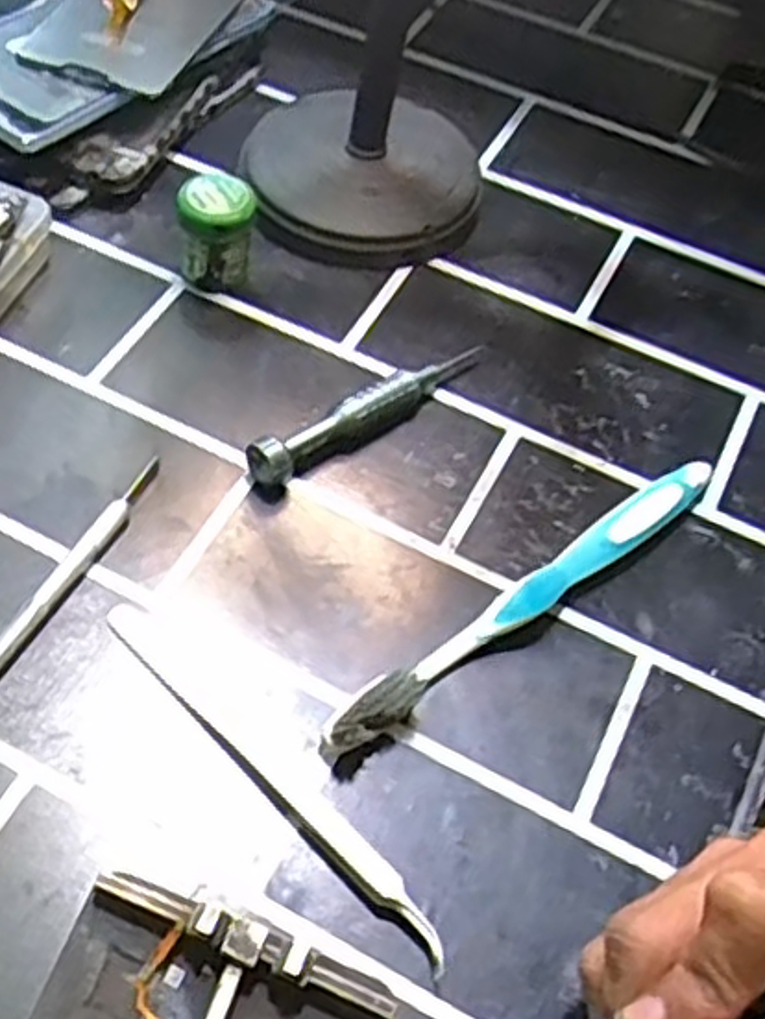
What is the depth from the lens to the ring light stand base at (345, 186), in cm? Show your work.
Edges: (238, 173), (480, 173)
Actual size parallel to the image plane ≈ 10.8 cm
Size in the image = 480 - 238 = 242 px
Focal length ≈ 1070 px
Distance from the camera = focal length × actual size / size in the image = 1070 × 10.8 / 242 = 47.8 cm
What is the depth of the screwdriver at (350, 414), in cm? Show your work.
Edges: (247, 474), (480, 358)
Actual size parallel to the image plane ≈ 9.9 cm
Size in the image = √((480 - 247)² + (474 - 358)²) = 260 px
Distance from the camera = focal length × actual size / size in the image = 1070 × 9.9 / 260 = 40.7 cm
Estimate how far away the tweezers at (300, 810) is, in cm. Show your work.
Edges: (117, 606), (445, 959)
Actual size parallel to the image plane ≈ 14.7 cm
Size in the image = √((445 - 117)² + (959 - 606)²) = 482 px
Distance from the camera = focal length × actual size / size in the image = 1070 × 14.7 / 482 = 32.6 cm
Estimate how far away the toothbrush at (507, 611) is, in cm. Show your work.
Edges: (321, 754), (708, 463)
Actual size parallel to the image plane ≈ 16.3 cm
Size in the image = √((708 - 321)² + (754 - 463)²) = 484 px
Distance from the camera = focal length × actual size / size in the image = 1070 × 16.3 / 484 = 36.0 cm
